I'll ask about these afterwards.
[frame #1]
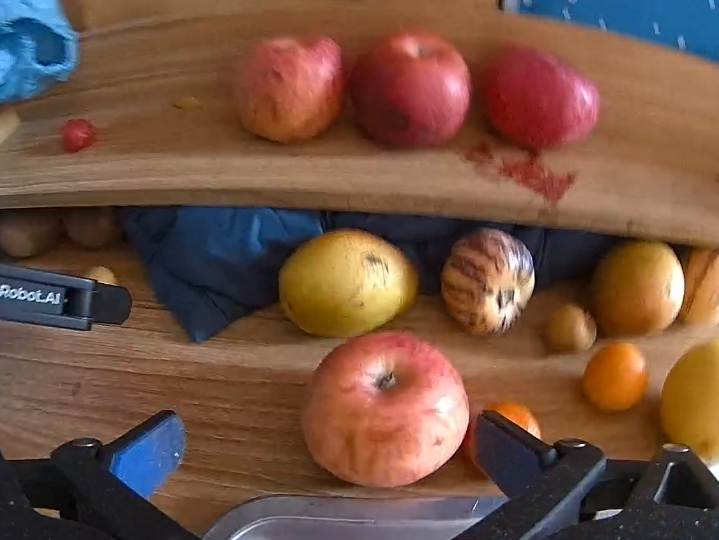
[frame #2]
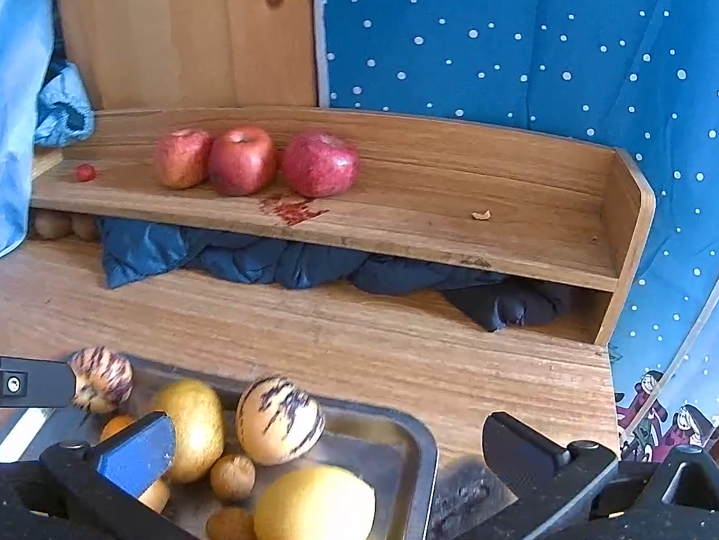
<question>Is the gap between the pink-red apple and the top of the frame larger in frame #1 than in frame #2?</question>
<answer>Yes.</answer>
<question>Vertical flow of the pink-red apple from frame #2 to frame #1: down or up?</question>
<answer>Down.</answer>
